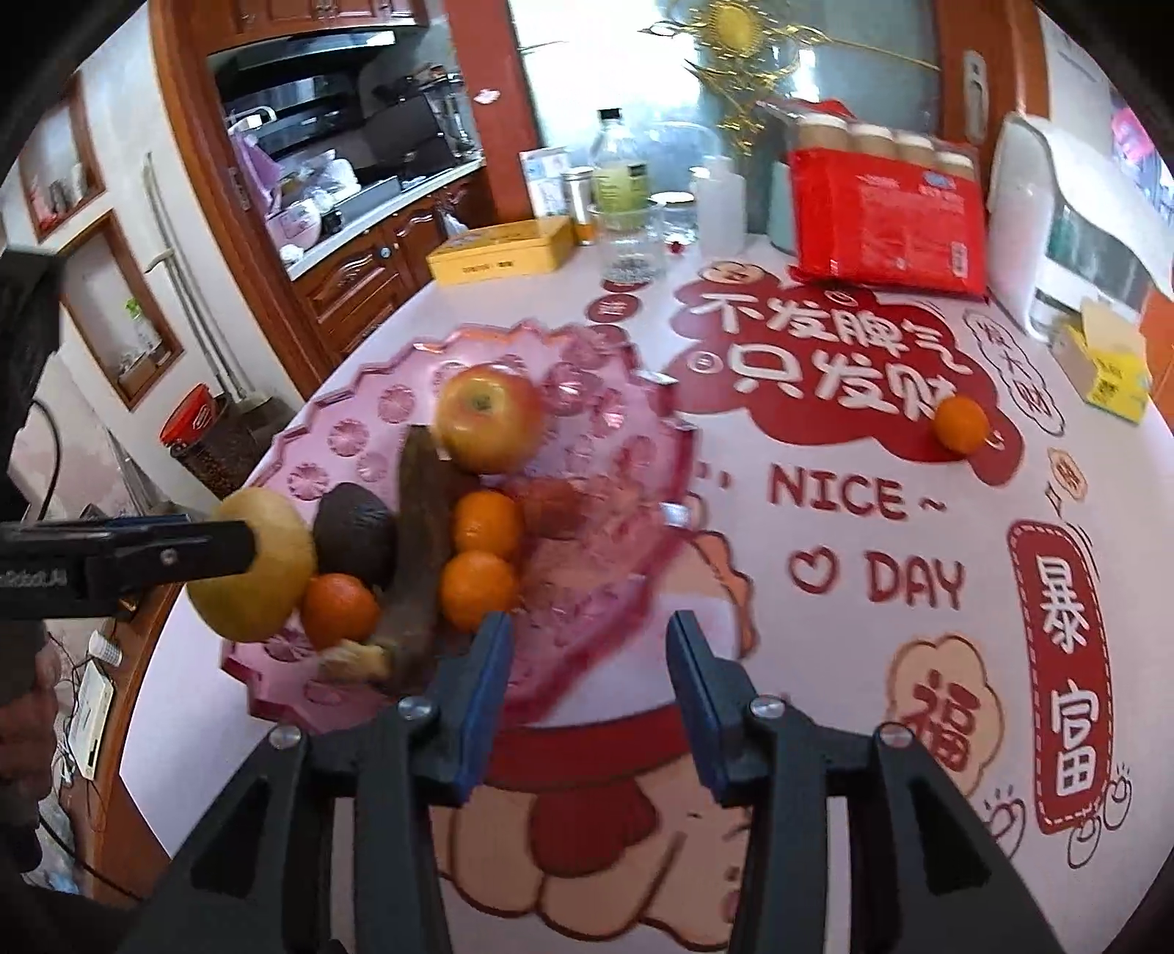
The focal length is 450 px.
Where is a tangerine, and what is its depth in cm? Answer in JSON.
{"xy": [478, 584], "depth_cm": 19.2}
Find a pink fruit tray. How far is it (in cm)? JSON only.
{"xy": [617, 439], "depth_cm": 23.6}
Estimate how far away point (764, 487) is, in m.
0.255
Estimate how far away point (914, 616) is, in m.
0.187
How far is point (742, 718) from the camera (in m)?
0.075
